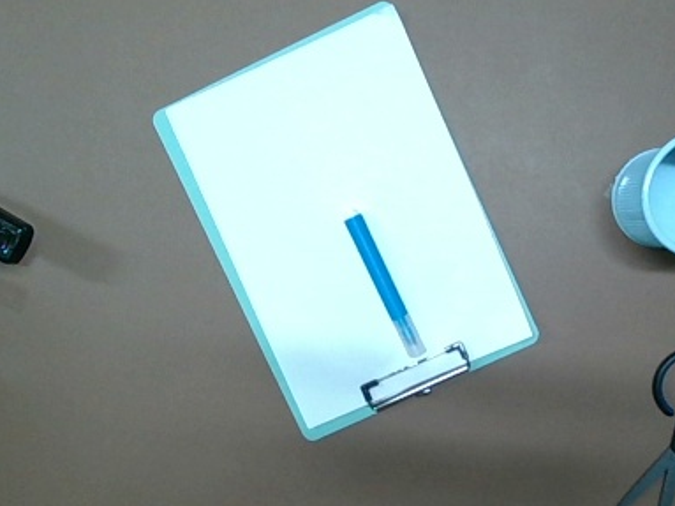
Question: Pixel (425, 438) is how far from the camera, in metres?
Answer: 0.575 m

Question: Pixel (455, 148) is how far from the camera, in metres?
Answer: 0.568 m

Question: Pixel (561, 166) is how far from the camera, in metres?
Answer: 0.554 m

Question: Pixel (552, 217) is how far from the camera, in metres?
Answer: 0.556 m

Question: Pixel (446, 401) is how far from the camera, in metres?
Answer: 0.572 m

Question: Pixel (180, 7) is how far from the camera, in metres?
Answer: 0.605 m

